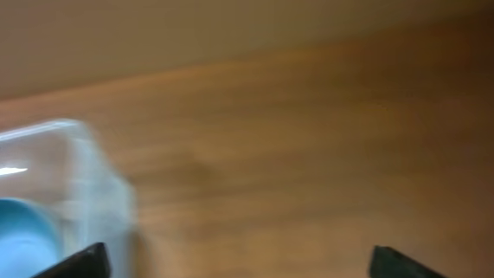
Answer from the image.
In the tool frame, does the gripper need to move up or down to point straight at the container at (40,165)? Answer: In gripper coordinates, the vertical direction toward the container at (40,165) is down.
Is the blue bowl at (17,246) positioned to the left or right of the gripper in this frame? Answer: Left, as far as I can tell.
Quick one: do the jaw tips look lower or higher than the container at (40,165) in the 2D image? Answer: In the 2D image, the jaw tips appear lower than the container at (40,165).
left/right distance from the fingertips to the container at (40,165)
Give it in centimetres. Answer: It's 24.0 cm to the left.
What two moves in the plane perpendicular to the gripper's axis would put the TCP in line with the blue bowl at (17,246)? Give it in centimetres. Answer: Shift 27.1 cm to the left and 16.2 cm down.
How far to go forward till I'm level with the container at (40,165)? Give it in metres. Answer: I'd say 0.213 m.
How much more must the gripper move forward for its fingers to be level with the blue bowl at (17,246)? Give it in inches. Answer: 7.0 in.
